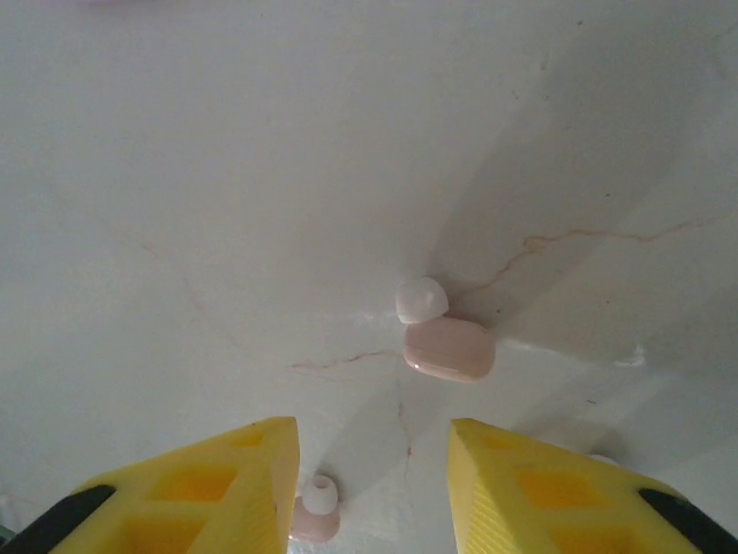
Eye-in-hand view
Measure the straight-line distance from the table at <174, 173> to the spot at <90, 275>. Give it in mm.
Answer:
Somewhere around 68 mm.
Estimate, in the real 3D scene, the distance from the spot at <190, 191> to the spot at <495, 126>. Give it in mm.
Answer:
Around 87 mm, point to point.
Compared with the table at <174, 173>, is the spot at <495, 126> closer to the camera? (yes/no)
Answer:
Yes.
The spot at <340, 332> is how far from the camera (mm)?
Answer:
130 mm, roughly.
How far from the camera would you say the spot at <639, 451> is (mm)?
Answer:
107 mm.
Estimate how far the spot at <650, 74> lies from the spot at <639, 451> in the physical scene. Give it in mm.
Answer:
Somewhere around 83 mm.
